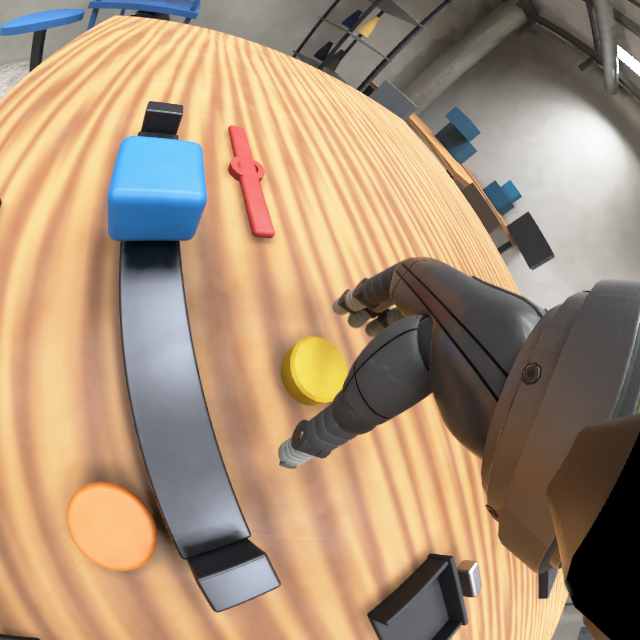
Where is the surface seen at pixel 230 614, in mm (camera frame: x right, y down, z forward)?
(-49, 162, 83)

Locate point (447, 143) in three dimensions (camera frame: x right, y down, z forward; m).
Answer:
(1.197, -1.656, 2.034)

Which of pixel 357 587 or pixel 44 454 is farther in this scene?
pixel 357 587

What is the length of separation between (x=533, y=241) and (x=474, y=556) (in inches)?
102.17

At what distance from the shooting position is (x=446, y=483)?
0.700ft

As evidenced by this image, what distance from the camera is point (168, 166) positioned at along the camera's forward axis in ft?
0.35

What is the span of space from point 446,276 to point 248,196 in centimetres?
18.7

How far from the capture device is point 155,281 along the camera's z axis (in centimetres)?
12.3

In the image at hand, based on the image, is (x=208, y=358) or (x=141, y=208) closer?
(x=141, y=208)

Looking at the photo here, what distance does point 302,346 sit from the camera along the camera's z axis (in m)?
0.17

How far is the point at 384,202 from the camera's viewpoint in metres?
0.38

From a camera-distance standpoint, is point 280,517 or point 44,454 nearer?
point 44,454

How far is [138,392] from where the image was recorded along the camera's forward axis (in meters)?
0.10

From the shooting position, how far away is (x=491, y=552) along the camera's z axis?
0.21 metres

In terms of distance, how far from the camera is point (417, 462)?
204 millimetres

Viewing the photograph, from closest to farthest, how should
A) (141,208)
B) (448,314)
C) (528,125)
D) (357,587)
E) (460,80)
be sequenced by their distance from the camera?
(448,314) < (141,208) < (357,587) < (528,125) < (460,80)

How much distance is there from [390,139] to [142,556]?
857 mm

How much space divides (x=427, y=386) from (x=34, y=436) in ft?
0.57

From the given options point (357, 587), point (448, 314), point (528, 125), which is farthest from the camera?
point (528, 125)

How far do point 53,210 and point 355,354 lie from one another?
0.834ft

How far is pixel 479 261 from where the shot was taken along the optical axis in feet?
1.86

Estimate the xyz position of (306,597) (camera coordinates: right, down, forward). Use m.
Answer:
(-0.008, 0.171, 0.109)

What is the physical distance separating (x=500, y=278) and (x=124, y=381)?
816 millimetres
